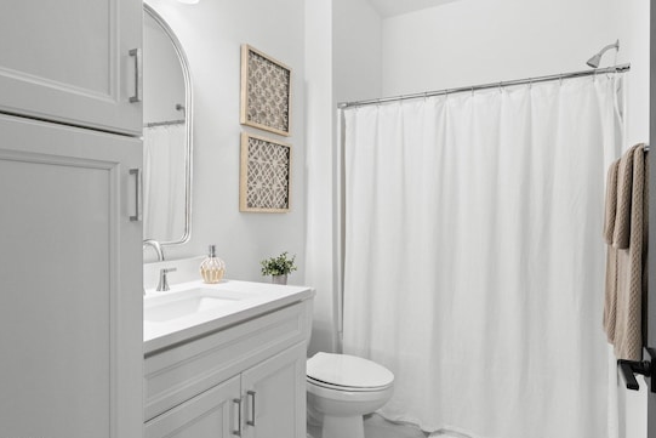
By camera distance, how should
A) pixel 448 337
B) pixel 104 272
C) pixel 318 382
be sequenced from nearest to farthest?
pixel 104 272
pixel 318 382
pixel 448 337

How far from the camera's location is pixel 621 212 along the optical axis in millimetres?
1192

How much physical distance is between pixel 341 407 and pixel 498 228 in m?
1.10

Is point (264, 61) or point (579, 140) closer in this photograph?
point (579, 140)

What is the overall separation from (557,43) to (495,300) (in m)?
1.69

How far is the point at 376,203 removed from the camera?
2.27m

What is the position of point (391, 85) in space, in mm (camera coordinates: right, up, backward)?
(473, 994, -2994)

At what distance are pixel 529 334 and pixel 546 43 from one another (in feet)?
5.94

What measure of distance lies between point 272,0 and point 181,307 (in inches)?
65.3

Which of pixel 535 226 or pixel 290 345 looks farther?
pixel 535 226

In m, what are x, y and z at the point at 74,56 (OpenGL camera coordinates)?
(-0.44, 0.29, -0.73)

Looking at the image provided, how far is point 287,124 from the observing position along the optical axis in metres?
2.29

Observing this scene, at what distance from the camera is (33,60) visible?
68cm

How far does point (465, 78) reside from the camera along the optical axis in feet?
8.99

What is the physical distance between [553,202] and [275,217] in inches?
54.4

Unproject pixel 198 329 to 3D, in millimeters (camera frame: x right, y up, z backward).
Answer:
(-328, -280, -1059)

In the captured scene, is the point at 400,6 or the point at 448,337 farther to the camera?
the point at 400,6

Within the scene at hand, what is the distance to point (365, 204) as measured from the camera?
2298mm

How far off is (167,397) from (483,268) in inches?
59.6

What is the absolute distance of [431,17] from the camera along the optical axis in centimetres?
284

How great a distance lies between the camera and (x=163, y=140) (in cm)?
162

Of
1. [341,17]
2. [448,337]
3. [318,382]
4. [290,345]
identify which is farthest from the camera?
[341,17]

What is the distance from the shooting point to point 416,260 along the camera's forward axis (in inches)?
85.3
